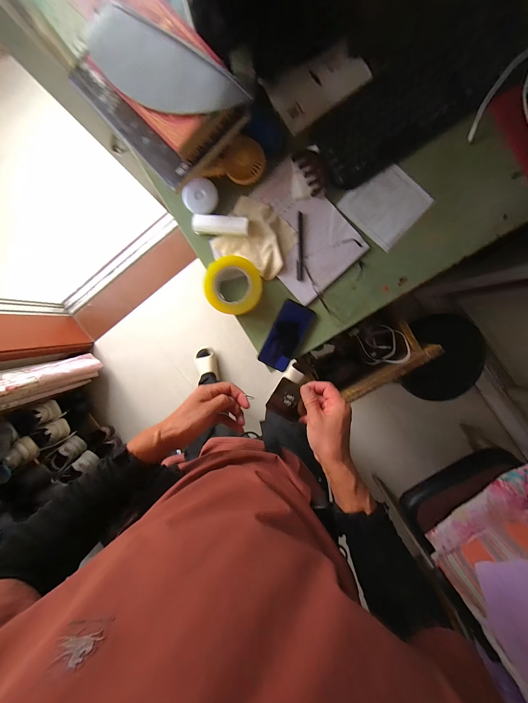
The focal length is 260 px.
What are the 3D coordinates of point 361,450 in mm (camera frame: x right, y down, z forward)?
(504, 514, 1339)

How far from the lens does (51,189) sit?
1.50m

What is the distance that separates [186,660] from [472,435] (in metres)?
1.57

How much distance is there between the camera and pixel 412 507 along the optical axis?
1.01m

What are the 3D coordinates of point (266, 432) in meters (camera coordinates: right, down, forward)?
(0.005, 0.184, 0.588)

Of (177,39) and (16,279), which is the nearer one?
(177,39)

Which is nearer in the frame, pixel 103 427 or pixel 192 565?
pixel 192 565

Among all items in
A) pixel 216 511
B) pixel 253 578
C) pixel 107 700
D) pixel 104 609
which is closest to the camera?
pixel 107 700

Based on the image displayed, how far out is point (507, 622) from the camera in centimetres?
75.4

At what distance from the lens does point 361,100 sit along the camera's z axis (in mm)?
513

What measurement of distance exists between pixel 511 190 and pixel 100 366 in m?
1.64

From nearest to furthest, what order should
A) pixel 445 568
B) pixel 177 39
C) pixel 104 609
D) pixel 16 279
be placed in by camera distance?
pixel 104 609
pixel 177 39
pixel 445 568
pixel 16 279

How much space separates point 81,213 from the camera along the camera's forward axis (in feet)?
5.34

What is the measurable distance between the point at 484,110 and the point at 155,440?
0.84 metres

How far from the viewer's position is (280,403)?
1.461ft

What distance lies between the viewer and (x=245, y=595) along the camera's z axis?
0.678 feet

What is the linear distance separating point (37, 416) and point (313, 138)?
136.3 centimetres

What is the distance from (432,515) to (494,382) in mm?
663

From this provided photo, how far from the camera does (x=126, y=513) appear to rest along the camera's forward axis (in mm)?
345

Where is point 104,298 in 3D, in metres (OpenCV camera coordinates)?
(-0.852, -0.283, 1.382)

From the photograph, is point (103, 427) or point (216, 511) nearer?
point (216, 511)

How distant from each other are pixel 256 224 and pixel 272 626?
614 mm

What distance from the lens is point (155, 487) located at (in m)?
0.37
